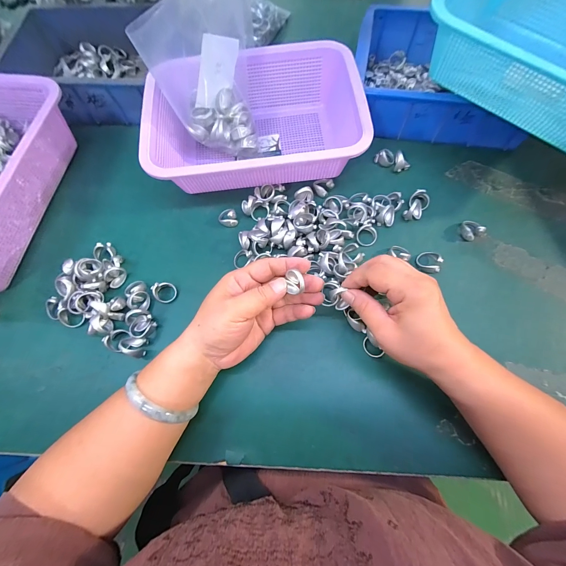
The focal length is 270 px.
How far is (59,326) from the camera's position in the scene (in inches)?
12.38

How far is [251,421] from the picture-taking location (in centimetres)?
27.7

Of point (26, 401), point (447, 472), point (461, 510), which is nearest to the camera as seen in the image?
point (447, 472)

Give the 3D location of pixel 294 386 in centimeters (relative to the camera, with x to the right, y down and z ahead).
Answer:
(1.2, 10.9, 28.7)

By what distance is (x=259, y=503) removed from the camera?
214mm

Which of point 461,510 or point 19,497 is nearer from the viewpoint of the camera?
point 19,497

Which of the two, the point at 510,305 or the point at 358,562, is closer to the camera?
the point at 358,562

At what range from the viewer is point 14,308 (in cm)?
33.0

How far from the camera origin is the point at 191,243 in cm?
35.3

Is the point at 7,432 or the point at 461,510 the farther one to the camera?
the point at 461,510

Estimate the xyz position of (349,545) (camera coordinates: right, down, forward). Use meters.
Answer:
(0.042, 0.166, 0.173)

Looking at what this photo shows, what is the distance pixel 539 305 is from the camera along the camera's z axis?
30.1 cm

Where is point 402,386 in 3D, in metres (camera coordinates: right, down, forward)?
(0.124, 0.108, 0.282)

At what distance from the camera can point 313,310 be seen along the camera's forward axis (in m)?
0.255

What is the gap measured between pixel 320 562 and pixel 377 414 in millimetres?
134

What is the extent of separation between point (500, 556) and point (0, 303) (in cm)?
53.3

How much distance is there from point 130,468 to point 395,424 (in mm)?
240

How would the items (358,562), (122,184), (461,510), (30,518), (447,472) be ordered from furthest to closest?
(461,510) → (122,184) → (447,472) → (30,518) → (358,562)

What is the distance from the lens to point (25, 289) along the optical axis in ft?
1.102

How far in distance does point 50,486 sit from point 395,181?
1.532ft

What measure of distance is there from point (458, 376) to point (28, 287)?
47.1 centimetres

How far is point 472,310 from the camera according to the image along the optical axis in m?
0.309

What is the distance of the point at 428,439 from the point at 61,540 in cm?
31.1
